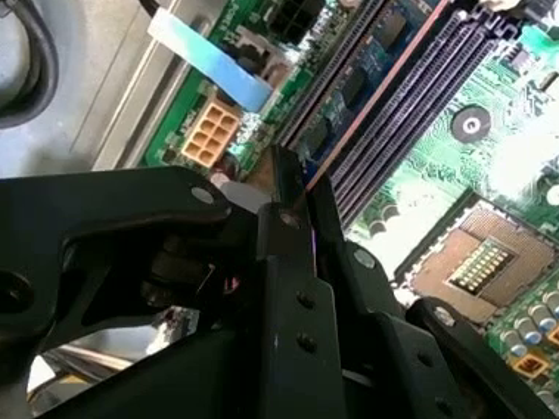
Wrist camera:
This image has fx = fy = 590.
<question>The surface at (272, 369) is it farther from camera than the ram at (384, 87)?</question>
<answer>no</answer>
